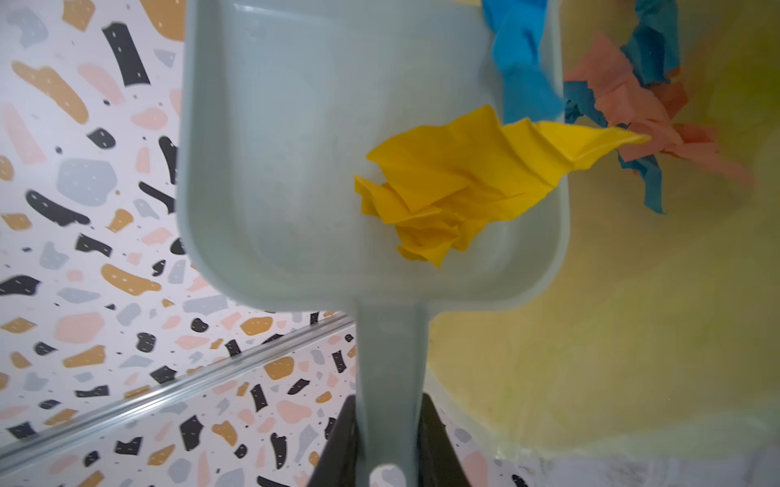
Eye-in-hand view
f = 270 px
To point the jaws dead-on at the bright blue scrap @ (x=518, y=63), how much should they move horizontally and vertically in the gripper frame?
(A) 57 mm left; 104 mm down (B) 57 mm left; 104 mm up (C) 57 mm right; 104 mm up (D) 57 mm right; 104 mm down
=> (C) 57 mm right; 104 mm up
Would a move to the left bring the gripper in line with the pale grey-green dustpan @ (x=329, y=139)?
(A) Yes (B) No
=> (A) Yes
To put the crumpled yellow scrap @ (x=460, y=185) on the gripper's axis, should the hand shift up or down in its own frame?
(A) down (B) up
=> (B) up
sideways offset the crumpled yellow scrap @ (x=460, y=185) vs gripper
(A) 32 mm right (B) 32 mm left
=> (A) 32 mm right
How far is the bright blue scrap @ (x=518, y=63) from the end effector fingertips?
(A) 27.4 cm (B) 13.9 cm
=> (B) 13.9 cm
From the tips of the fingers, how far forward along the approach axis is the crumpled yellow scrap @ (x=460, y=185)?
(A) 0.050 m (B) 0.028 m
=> (A) 0.050 m
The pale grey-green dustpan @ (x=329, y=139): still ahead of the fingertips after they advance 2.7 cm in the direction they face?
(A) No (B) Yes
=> (B) Yes
